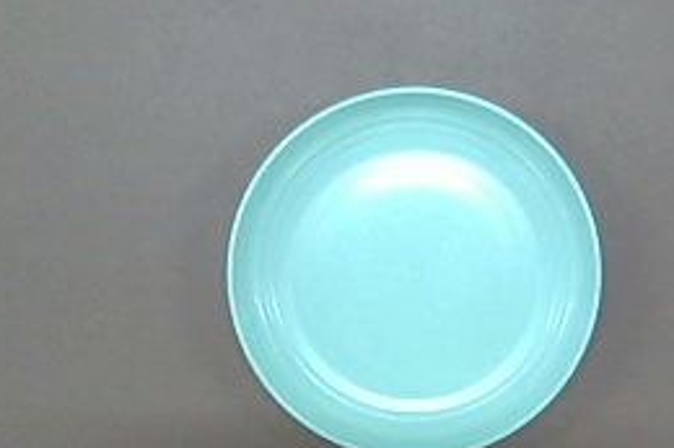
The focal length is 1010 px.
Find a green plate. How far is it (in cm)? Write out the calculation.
Location: (413, 273)
Endpoints: (226, 274), (602, 274)
Size in pixels = 602 - 226 = 376 px
Physical size ≈ 19.9 cm
Distance from the camera = focal length * physical size / size in pixels = 1010 * 19.9 / 376 = 53.5 cm
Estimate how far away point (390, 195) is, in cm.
54.5
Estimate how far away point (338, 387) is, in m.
0.55
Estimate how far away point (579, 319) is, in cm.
54.0
